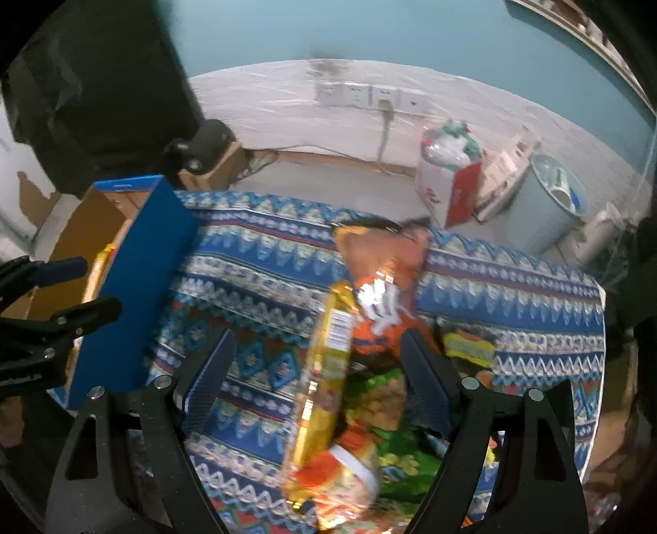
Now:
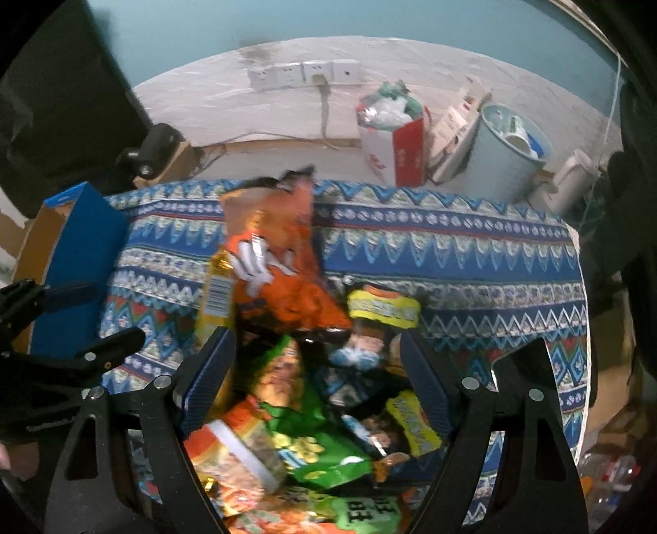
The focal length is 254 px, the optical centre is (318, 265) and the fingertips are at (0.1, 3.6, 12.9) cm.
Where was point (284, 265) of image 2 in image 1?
[405, 308]
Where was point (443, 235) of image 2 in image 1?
[510, 289]
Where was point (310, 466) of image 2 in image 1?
[411, 478]
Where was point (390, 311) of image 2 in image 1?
[475, 352]
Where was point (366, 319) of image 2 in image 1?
[459, 358]
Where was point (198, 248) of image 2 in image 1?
[290, 270]
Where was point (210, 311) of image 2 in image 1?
[332, 344]
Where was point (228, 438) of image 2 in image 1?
[350, 461]
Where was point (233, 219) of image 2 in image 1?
[357, 257]
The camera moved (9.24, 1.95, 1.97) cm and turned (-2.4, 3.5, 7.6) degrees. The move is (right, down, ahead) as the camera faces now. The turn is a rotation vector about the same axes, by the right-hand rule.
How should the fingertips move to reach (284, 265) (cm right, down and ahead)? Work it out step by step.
Match in image 1: (405, 308)
Lens distortion: small
Without the rotation = (405, 308) rotated by (2.4, -3.5, -7.6) degrees = (392, 286)
Parallax in x = 392 - 284 = 108 px
Pixels from centre = 392 - 318 = 74 px
Depth = (focal length · move right - pixels from centre · move ahead) / parallax = (254 · 9.24 - 74 · 1.97) / 108 = (2346.96 - 145.78) / 108 = 2201.18 / 108 = 20.4 cm
Right of the camera = (x - centre x) · depth / focal length = (284 - 318) · 20.4 / 254 = -2.7 cm
Down from the camera = (y - centre y) · depth / focal length = (265 - 265) · 20.4 / 254 = 0.0 cm
Offset = (right, down, depth) - fingertips = (-2.7, 0.0, 20.4) - (0.1, 3.6, 12.9) = (-2.8, -3.6, 7.5) cm
Between the fingers? no
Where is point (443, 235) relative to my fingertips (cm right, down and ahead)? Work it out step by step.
Match in image 1: (510, 289)
Lens distortion: too large to triangulate
Depth ≈ 24.1 cm
Right of the camera ≈ 13.1 cm
Down from the camera ≈ -3.1 cm
Offset = (right, down, depth) - fingertips = (13.1, -3.1, 24.1) - (0.1, 3.6, 12.9) = (13.0, -6.7, 11.2) cm
Between the fingers? no
